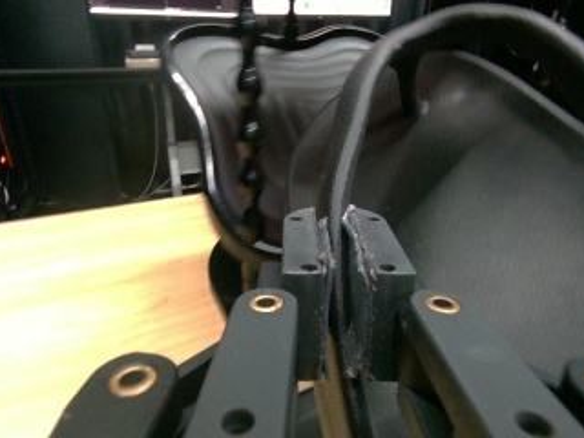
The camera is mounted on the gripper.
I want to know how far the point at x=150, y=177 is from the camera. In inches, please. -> 74.1 inches
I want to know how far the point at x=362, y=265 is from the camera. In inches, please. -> 3.4 inches
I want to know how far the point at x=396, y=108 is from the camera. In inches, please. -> 8.5 inches
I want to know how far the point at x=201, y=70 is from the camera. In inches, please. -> 14.3 inches
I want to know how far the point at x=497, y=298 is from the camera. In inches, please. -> 6.6 inches
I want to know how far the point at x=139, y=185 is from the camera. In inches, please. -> 73.4 inches
